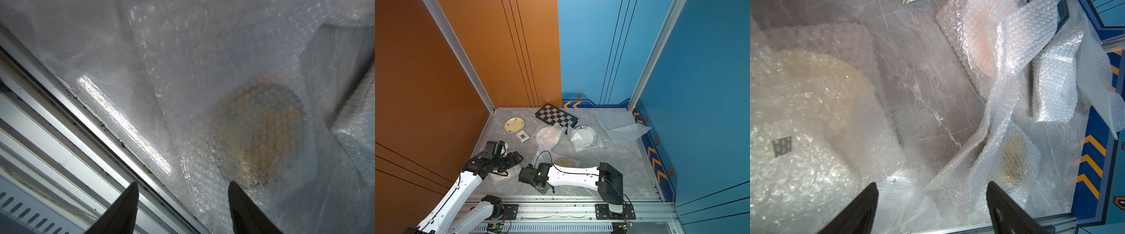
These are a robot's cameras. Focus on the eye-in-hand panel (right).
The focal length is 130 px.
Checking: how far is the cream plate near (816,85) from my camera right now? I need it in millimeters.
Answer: 119 mm
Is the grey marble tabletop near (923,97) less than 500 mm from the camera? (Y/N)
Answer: Y
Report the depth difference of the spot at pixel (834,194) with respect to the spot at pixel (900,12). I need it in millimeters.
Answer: -75 mm
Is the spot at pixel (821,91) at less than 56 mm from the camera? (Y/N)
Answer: N
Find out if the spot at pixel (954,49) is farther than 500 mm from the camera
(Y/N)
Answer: N
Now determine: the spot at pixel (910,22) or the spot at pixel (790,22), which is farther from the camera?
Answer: the spot at pixel (910,22)
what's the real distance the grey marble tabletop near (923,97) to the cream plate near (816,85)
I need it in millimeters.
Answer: 136 mm
